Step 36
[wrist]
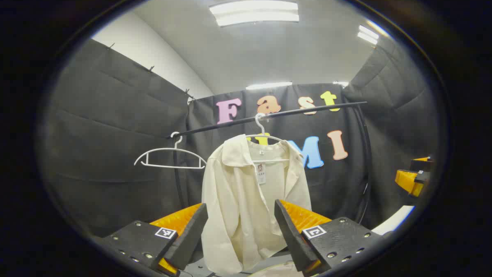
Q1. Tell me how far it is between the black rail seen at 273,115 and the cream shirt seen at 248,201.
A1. 0.4 m

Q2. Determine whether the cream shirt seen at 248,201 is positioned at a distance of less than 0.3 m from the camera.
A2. no

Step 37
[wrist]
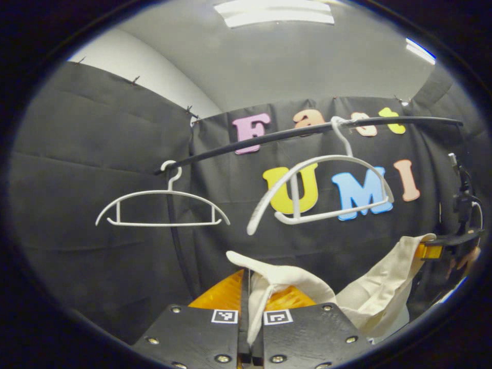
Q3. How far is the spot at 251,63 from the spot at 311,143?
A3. 1.9 m

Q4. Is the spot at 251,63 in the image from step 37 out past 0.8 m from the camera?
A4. yes

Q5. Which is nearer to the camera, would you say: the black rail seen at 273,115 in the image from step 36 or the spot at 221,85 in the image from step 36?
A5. the black rail seen at 273,115 in the image from step 36

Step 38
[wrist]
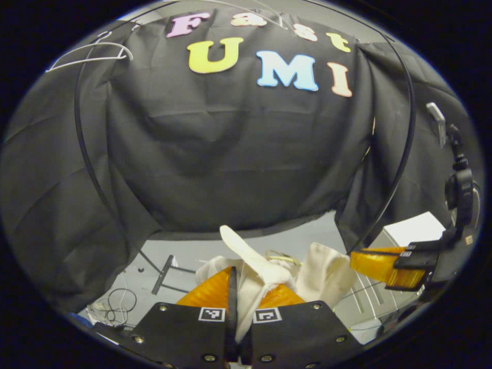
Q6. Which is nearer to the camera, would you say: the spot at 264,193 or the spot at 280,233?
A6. the spot at 264,193

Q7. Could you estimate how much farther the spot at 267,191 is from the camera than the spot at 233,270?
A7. 1.0 m

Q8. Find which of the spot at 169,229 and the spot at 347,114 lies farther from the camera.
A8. the spot at 169,229

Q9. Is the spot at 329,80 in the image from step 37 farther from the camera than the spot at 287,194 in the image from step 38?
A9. yes

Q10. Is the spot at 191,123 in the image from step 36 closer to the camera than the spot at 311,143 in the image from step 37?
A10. no

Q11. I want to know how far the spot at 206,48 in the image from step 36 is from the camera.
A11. 1.8 m

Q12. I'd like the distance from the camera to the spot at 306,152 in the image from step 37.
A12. 1.0 m

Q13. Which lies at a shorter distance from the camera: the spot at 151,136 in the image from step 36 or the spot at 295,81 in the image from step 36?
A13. the spot at 151,136 in the image from step 36

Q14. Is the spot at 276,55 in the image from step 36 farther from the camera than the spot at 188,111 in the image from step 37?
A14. yes

